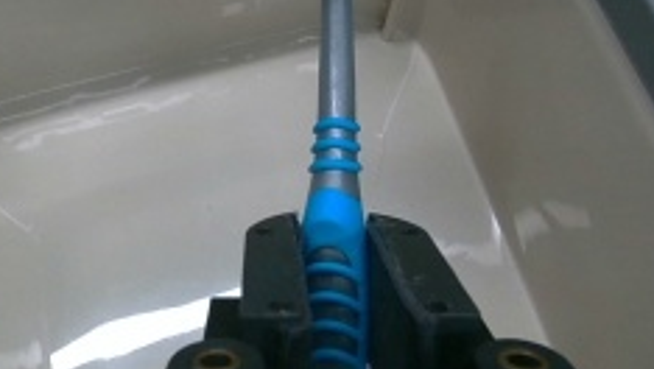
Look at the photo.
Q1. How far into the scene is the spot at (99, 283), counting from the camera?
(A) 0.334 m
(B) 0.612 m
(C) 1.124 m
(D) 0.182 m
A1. D

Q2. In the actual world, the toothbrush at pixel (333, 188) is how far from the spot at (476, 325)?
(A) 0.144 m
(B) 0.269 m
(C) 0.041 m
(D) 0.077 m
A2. C

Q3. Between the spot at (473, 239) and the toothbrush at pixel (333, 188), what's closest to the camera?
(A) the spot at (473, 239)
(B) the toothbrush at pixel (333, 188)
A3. B

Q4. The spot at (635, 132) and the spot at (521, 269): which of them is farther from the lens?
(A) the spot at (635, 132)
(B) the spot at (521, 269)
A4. B

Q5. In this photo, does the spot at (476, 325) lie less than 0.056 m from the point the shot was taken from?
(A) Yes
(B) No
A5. B

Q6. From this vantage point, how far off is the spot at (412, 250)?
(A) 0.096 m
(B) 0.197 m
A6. A

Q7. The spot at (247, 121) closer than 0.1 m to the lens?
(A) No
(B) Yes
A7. A

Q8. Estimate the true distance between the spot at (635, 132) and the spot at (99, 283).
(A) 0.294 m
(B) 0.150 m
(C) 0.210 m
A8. B

